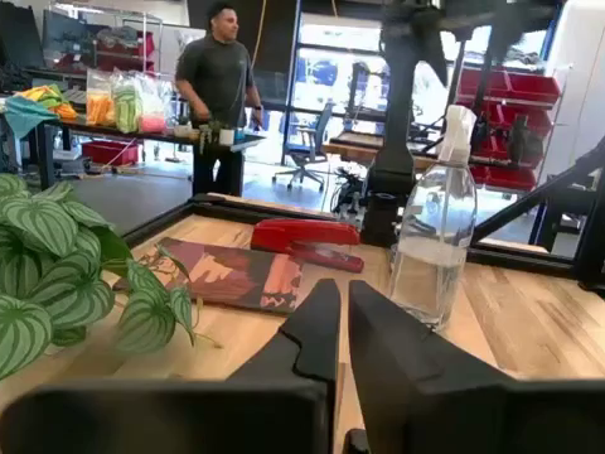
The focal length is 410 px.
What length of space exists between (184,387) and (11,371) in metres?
0.317

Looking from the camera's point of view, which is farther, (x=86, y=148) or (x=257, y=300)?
(x=86, y=148)

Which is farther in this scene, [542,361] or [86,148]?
[86,148]

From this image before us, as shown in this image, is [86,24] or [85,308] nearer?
[85,308]

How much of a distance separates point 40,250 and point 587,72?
4278 millimetres

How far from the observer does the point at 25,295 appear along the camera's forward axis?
1.047ft

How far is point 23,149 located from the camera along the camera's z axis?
3.561 metres

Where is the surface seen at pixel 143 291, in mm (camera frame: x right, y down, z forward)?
(-142, 58, 363)

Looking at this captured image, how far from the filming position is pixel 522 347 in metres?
0.489

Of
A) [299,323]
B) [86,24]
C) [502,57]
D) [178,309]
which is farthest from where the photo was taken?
[86,24]

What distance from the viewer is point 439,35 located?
458 millimetres

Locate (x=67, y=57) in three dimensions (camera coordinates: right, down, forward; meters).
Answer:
(-2.119, -1.528, 3.691)

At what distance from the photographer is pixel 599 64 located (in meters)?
3.355

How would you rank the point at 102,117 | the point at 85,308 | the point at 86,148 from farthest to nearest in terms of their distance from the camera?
the point at 86,148, the point at 102,117, the point at 85,308

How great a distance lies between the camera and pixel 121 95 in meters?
2.612

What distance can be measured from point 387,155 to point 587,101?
369.8cm

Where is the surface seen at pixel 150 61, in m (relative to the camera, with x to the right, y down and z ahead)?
(-1.385, -1.512, 3.739)

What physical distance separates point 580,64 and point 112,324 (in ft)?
13.959

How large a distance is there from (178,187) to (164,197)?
488mm

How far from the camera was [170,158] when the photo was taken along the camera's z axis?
520.2 cm

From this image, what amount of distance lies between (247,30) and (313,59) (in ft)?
2.251

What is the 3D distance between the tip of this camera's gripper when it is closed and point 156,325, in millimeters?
298

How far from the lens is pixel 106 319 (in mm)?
435

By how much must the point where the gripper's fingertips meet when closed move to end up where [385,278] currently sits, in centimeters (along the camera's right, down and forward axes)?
(12.0, 6.1, 53.6)

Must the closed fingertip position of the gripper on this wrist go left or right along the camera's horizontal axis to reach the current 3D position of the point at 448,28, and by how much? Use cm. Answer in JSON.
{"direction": "right", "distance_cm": 15.4}

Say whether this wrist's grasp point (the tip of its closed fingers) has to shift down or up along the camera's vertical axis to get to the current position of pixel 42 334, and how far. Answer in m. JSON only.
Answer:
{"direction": "down", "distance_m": 0.057}

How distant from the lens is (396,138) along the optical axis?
0.723 metres
